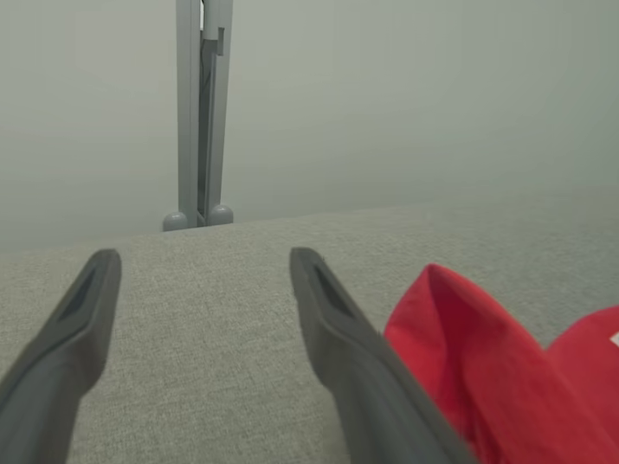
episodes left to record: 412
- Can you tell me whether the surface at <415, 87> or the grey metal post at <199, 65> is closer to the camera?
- the grey metal post at <199, 65>
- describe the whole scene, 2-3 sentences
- A gripper's two dark fingers reach in from the bottom over a plain grey textured surface. A bright red, soft-looking item sits at the lower right, partly behind the right finger and cut off by the frame. Grey metal uprights with rounded feet stand at the far edge against a pale, plain background.
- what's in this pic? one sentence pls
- Two dark gripper fingers over a grey textured surface, with a bright red fabric-like item at the lower right and grey metal uprights at the back.
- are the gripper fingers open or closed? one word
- Open
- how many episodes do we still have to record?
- 412 episodes
